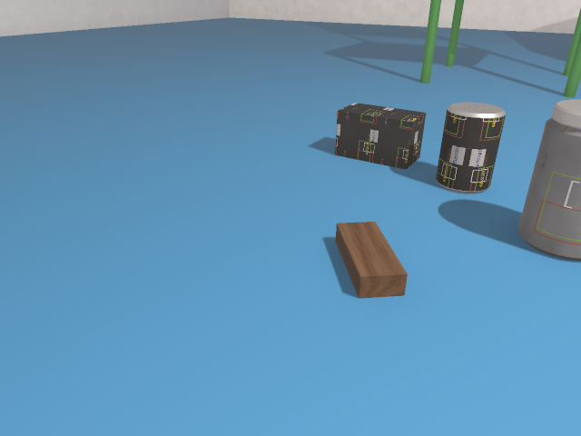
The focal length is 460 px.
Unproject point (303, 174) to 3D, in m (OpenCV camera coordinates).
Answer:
(0.020, -0.065, 0.693)

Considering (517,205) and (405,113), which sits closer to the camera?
(517,205)

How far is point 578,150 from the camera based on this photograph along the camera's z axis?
0.436 meters

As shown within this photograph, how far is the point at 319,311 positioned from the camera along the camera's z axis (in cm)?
40.2

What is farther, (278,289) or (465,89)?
(465,89)

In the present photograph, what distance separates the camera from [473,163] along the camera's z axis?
613 mm

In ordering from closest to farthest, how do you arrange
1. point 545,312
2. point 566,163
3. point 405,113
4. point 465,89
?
1. point 545,312
2. point 566,163
3. point 405,113
4. point 465,89

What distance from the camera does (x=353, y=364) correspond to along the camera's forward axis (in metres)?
0.345

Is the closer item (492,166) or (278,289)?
(278,289)

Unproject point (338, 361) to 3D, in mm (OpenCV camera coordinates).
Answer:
(36, 108, 348)

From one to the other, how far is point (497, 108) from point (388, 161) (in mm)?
176

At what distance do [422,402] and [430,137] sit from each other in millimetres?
648

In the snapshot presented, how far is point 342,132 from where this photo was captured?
2.464 ft

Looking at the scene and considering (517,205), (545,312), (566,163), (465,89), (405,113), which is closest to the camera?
(545,312)

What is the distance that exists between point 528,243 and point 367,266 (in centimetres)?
20.9

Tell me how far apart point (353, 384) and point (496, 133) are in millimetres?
419

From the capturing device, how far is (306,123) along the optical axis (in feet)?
3.116

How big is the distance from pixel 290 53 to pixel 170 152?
1.331m

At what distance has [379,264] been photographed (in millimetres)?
427

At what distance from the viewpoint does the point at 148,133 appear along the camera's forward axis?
873 millimetres

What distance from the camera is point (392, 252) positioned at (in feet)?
1.463

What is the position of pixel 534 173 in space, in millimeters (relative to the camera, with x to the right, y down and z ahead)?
(259, -48, 491)

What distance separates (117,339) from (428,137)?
690 millimetres
